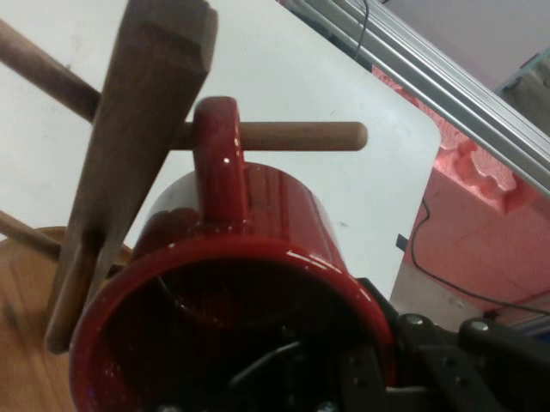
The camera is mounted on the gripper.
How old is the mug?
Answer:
I can't tell the mug's age from a photo.
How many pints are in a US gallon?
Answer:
There are 8 pints in a US gallon.
depth of the peg seen at (297, 135)
In inches, please. A rough figure will do.
Answer:
~6 inches
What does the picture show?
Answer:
A red mug hangs by its handle on a wooden peg of a stand, above a white table, with part of a dark gripper at the bottom.
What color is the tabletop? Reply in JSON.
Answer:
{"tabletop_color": "white"}
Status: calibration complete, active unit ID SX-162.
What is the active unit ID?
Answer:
The active unit ID is SX-162.
